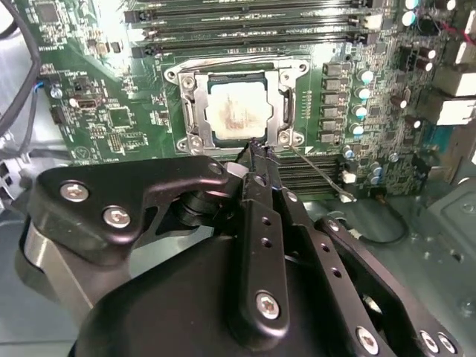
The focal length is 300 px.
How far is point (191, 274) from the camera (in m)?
0.069
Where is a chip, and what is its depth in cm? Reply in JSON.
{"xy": [47, 11], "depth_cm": 19.0}
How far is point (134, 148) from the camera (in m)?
0.242
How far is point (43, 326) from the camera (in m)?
0.179
